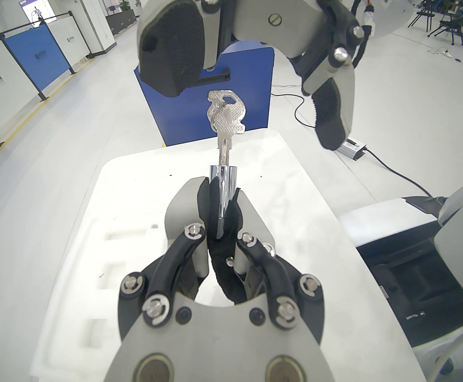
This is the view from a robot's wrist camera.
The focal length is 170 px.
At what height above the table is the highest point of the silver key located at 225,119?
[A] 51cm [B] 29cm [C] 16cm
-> B
